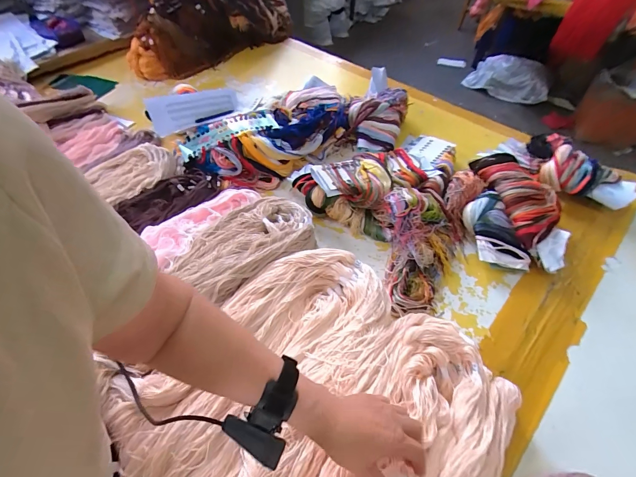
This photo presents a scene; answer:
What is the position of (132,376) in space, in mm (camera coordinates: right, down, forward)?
(-266, 197, 462)

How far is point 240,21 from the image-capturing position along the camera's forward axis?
1.173 metres

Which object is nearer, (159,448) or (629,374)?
(159,448)

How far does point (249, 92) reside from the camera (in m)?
1.028

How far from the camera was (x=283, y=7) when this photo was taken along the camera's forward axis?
1264 millimetres

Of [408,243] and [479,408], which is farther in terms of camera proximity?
[408,243]

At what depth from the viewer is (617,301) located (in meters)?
0.635

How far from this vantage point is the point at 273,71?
4.273 feet

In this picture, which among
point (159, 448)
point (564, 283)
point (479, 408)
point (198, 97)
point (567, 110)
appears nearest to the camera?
point (159, 448)

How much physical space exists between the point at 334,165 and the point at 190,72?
2.467 feet

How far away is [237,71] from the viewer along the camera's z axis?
4.390ft

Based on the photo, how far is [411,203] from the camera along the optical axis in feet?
2.164

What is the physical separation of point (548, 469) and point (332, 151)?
763mm

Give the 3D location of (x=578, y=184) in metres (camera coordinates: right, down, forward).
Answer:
(0.600, -0.124, 0.742)

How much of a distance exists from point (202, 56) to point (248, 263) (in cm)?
97.4

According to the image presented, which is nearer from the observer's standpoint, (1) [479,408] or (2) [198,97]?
(1) [479,408]

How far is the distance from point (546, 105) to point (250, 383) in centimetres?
275.5

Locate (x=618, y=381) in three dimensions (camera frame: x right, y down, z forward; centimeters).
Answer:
(51.3, 24.4, 55.1)

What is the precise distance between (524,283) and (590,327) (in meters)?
0.130

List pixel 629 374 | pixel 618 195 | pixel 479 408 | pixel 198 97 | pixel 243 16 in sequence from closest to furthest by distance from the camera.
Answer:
pixel 479 408 < pixel 629 374 < pixel 618 195 < pixel 198 97 < pixel 243 16

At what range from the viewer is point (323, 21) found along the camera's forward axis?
241.8 cm

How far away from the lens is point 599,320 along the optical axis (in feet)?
2.008

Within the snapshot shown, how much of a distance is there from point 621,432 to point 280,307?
0.574 meters
